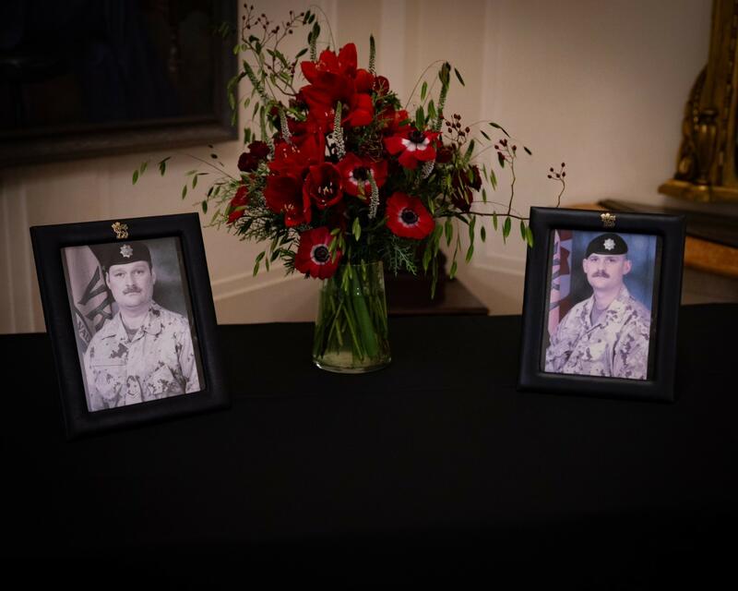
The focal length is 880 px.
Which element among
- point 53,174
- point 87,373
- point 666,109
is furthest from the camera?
point 666,109

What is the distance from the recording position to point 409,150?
1411 mm

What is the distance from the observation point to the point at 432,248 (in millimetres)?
1466

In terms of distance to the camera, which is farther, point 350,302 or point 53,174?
point 53,174

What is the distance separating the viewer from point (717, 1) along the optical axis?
3762mm

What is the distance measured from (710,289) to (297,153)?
2777mm

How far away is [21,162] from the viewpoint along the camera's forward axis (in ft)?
10.0

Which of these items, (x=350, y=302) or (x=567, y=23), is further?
(x=567, y=23)

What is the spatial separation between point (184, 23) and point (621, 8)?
203 centimetres

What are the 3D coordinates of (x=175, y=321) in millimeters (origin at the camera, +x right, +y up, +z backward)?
(-314, -43, -1427)

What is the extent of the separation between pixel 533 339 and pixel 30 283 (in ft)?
7.79

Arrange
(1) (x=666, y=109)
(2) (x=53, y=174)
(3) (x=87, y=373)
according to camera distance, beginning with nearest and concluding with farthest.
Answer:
1. (3) (x=87, y=373)
2. (2) (x=53, y=174)
3. (1) (x=666, y=109)

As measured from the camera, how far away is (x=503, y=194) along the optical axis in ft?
14.4

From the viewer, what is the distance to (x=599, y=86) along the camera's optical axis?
424 centimetres

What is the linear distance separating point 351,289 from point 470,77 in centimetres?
299

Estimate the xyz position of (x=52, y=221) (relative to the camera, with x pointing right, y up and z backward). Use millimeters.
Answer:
(-1203, 282, -3334)

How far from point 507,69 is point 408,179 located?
301 centimetres

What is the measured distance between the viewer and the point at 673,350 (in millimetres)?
1516

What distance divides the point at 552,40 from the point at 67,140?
2320mm

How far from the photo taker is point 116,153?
3.45 m

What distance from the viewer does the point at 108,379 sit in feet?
4.50

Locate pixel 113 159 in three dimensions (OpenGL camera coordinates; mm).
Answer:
(-1033, 549, -3543)

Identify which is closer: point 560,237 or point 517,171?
point 560,237
